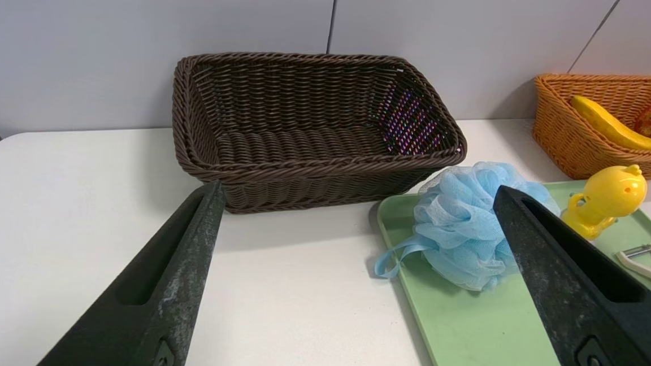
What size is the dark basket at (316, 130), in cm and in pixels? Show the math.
Actual size ≈ 29.5 cm
Edge pixels: (174, 136), (454, 120)
Apparent size = √((454 - 174)² + (136 - 120)²) = 280 px
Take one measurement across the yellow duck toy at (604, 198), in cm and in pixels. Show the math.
Actual size ≈ 4.8 cm
Edge pixels: (590, 177), (617, 217)
Apparent size = √((617 - 590)² + (217 - 177)²) = 48 px
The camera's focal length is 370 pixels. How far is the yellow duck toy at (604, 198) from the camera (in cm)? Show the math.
Depth = focal length × actual size / apparent size = 370 × 4.8 / 48 = 37.0 cm
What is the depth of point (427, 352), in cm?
33.5
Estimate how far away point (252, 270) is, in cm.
36.6
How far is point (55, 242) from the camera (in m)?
0.36
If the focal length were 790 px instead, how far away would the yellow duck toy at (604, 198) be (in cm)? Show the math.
Depth = focal length × actual size / apparent size = 790 × 4.8 / 48 = 79.0 cm
